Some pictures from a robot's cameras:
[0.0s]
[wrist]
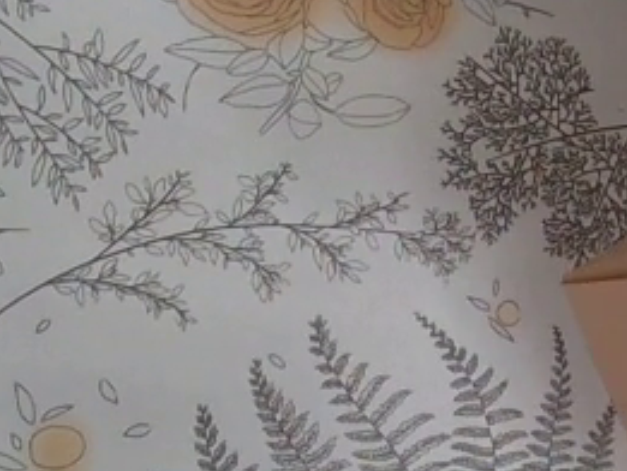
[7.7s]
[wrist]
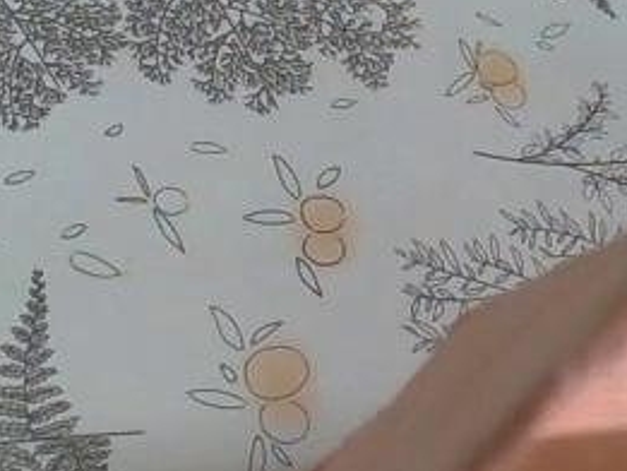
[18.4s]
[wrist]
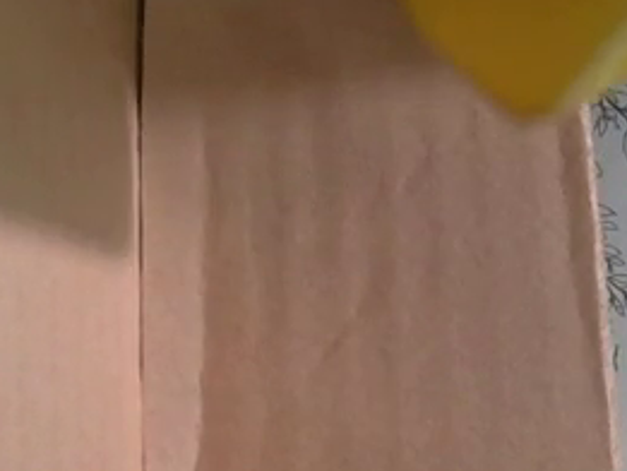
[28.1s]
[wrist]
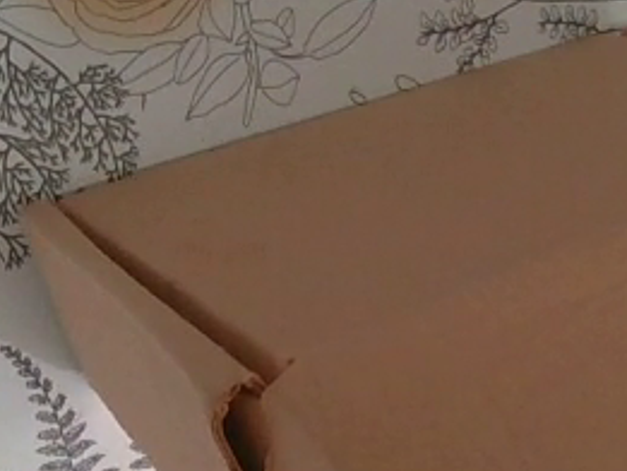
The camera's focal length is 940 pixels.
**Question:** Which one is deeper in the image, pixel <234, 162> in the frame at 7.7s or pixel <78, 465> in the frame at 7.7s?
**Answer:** pixel <234, 162> in the frame at 7.7s

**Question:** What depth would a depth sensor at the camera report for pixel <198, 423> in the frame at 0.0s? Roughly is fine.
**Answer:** approximately 24 cm

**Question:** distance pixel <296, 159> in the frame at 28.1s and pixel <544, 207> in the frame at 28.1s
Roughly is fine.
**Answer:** approximately 6 cm

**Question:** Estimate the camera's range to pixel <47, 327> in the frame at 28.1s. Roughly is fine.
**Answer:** approximately 19 cm

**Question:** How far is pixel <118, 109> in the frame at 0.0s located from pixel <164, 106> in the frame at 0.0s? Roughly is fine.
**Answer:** approximately 1 cm

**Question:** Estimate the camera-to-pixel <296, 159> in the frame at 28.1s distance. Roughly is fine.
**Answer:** approximately 18 cm

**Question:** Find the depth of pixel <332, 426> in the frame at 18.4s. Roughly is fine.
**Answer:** approximately 7 cm

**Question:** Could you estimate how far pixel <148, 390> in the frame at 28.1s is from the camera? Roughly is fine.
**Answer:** approximately 14 cm

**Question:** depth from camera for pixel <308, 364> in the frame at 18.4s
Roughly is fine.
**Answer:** approximately 7 cm

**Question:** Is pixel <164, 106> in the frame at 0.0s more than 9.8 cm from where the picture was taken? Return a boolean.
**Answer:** true

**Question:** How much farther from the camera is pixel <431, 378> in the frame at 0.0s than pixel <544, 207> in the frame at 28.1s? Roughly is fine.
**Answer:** 12 cm

